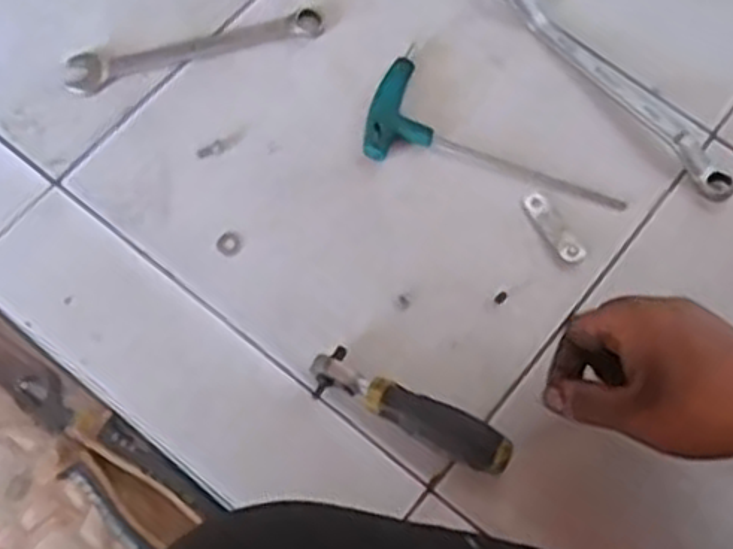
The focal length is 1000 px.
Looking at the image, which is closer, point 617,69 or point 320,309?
point 320,309

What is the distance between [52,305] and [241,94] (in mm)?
181

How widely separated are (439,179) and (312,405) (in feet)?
0.552

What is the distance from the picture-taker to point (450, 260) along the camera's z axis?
0.625m

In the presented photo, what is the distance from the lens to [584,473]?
579 mm

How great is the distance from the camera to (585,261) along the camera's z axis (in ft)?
2.038

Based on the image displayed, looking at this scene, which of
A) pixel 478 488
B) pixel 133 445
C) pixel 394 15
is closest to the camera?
pixel 478 488

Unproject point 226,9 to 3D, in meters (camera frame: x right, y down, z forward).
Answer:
(-0.096, -0.181, 0.689)

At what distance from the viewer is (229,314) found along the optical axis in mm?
609

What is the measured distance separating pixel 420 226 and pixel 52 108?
25.3cm

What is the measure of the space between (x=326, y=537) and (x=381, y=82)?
36.1 cm

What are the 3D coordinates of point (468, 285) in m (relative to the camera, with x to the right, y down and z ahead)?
(0.063, 0.007, 0.620)

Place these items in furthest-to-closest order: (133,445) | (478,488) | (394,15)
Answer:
(394,15)
(133,445)
(478,488)

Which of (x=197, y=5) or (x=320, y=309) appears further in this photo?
(x=197, y=5)

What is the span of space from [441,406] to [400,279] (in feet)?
0.293

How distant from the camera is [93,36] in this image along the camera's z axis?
0.675 m

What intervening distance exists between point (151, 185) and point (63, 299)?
3.54 inches

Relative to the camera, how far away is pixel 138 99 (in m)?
0.661

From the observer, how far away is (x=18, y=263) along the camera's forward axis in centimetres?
62.2

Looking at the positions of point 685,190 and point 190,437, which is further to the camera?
point 685,190

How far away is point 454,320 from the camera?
2.009 ft

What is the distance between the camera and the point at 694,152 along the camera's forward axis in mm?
645

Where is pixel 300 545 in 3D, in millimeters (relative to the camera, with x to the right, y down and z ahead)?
(-24, 100, 370)
